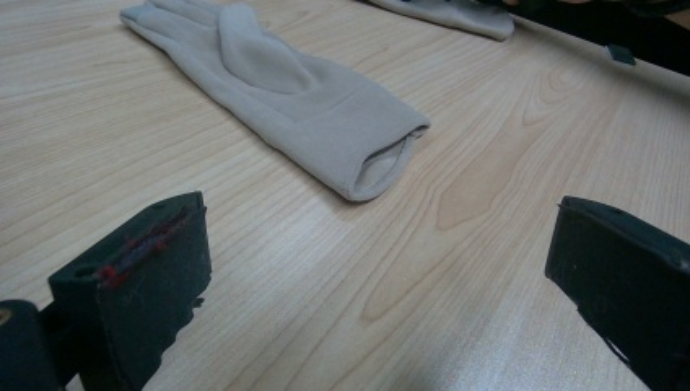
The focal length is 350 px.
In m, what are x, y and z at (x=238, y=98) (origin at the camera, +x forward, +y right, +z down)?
(0.212, -0.064, -0.059)

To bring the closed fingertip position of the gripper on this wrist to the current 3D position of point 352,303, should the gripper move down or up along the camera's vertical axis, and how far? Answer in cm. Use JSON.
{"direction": "down", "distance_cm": 3.2}

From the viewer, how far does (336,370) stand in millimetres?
113

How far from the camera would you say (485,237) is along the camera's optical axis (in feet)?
0.54

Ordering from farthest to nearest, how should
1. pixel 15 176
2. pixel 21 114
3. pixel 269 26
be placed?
pixel 269 26
pixel 21 114
pixel 15 176

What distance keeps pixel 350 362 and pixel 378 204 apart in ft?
0.25

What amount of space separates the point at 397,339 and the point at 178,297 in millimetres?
77

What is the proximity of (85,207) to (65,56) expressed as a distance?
0.467ft

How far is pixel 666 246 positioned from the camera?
6.3 cm

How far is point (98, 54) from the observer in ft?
0.76

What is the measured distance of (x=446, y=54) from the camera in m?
0.31

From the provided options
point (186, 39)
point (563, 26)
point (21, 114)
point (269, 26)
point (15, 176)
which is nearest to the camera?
point (15, 176)

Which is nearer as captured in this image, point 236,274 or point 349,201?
point 236,274

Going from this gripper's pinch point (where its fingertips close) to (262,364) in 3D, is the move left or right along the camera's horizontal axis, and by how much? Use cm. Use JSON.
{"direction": "left", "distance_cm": 3.6}

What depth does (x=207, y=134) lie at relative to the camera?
18.8 cm

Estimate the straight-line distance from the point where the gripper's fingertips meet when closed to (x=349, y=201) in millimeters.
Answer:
55

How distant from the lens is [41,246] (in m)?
0.13

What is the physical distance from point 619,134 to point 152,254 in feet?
0.99

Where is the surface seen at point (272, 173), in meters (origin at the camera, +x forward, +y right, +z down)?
(0.174, -0.036, -0.011)

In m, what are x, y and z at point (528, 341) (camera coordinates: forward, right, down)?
(0.129, 0.067, 0.054)

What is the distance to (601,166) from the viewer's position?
218mm

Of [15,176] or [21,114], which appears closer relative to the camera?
[15,176]

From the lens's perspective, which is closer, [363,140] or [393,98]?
[363,140]

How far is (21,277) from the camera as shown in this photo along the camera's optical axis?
0.12 meters

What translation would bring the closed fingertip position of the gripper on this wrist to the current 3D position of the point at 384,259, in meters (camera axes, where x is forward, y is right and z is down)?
(0.033, 0.007, 0.019)

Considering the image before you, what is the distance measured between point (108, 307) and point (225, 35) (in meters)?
0.22

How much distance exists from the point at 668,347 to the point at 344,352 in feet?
0.28
